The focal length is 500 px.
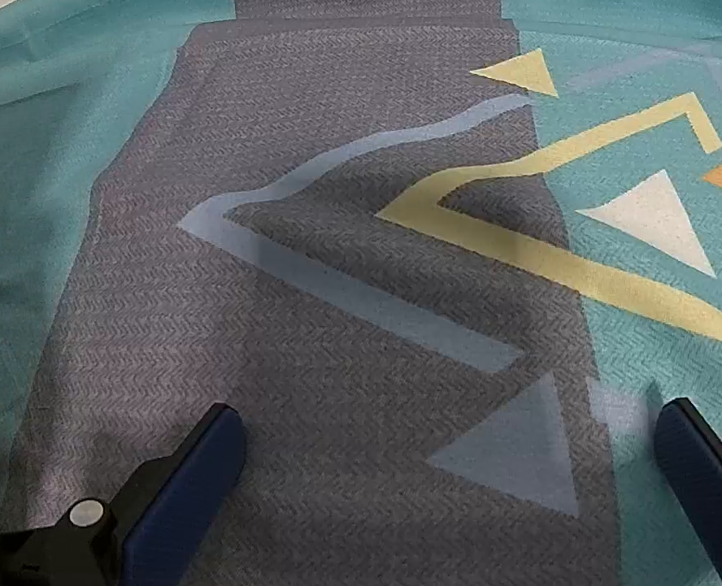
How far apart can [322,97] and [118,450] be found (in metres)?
0.147

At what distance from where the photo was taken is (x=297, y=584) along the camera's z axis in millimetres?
96

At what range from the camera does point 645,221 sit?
0.132 meters

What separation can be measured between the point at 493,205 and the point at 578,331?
4.7 cm

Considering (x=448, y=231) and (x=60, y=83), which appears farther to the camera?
(x=60, y=83)

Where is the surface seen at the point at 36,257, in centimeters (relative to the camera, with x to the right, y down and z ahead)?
(-13.2, -1.2, 16.9)

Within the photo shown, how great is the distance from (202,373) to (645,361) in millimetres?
116

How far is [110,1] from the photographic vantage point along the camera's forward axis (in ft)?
0.895

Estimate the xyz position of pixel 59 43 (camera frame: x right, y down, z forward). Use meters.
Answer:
(-0.243, -0.183, 0.299)

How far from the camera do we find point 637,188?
14.0 cm

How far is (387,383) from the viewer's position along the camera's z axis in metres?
0.121

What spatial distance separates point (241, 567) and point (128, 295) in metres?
0.091

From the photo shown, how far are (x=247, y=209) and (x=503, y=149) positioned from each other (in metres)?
0.087

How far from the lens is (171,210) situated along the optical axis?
16.5 cm

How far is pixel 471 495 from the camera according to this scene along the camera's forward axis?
0.102m

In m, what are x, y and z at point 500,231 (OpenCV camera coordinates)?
(0.040, -0.018, 0.138)

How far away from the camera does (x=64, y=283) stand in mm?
158

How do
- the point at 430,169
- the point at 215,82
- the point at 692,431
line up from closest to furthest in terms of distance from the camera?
the point at 692,431 < the point at 430,169 < the point at 215,82

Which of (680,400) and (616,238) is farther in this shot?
(616,238)

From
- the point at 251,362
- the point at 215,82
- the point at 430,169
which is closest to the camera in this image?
the point at 251,362

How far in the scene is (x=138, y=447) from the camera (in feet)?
0.395

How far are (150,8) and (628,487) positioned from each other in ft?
1.192

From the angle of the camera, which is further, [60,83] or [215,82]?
[60,83]
